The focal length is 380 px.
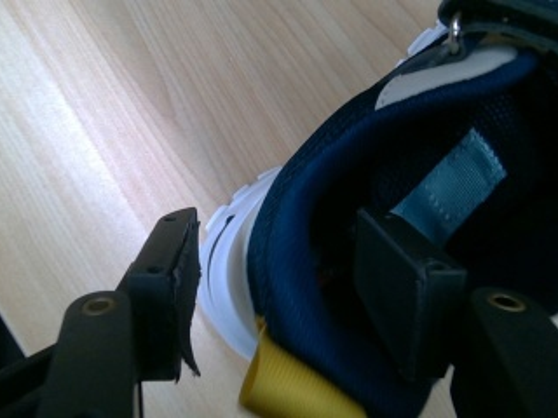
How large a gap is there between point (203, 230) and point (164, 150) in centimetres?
4.2

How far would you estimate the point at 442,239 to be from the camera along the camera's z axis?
118mm

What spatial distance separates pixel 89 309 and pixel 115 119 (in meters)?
0.135

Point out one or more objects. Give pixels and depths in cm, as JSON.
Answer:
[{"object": "sneaker", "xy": [328, 175], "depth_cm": 10.2}]

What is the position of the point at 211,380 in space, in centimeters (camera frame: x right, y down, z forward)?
(-3.1, 8.0, 17.4)

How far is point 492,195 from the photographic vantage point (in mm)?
120

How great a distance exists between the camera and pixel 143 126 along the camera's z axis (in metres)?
0.175

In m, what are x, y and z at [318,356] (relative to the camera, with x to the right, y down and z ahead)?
(0.007, 0.026, 0.069)

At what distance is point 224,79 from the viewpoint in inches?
6.96

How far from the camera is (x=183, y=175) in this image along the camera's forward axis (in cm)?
17.5

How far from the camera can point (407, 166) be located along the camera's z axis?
0.118 metres

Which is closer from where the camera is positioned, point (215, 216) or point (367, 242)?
point (367, 242)

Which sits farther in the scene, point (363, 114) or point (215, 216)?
point (215, 216)

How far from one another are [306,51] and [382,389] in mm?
153

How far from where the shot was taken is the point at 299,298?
0.073 m

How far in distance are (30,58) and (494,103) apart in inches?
7.74

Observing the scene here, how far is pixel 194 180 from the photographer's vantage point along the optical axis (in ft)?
0.576

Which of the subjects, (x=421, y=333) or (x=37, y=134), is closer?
(x=421, y=333)
